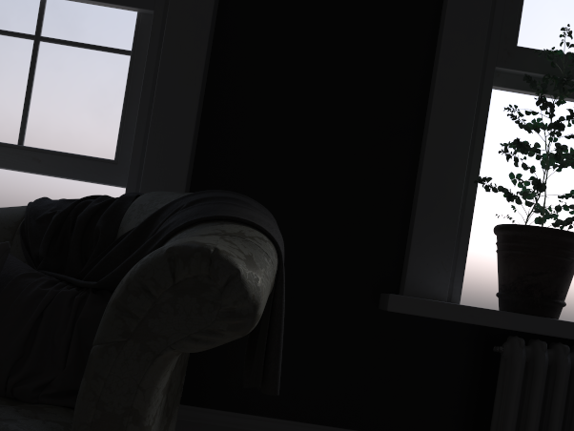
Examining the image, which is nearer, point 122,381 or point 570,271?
point 122,381

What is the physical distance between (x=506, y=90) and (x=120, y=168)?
5.38 feet

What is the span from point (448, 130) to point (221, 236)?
1.65 meters

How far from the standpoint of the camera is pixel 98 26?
3592 mm

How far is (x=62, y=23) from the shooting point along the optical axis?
359cm

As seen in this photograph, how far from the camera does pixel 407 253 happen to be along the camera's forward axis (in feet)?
11.4

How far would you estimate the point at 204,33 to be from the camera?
11.4ft

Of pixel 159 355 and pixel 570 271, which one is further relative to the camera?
pixel 570 271

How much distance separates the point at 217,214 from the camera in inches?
89.1

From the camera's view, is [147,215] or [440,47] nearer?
[147,215]

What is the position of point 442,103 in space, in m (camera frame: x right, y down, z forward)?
(0.63, -0.45, 3.45)

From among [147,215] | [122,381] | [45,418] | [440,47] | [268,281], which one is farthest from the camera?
[440,47]

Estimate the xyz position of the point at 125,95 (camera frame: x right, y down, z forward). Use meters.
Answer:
(-0.66, -0.49, 3.54)

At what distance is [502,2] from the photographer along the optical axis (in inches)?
139

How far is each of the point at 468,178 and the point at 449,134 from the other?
20 centimetres

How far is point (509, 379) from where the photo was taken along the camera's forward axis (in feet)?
10.3

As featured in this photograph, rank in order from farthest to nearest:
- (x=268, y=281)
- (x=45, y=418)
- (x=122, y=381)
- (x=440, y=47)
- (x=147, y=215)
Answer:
(x=440, y=47)
(x=147, y=215)
(x=45, y=418)
(x=268, y=281)
(x=122, y=381)

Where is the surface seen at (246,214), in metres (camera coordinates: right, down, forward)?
(-0.11, 0.00, 2.28)

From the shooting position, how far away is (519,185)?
351 cm

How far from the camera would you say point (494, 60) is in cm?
350

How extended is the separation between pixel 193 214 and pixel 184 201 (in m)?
0.22

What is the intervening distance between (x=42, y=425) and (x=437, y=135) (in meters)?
2.02

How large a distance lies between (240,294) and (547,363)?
5.67 feet
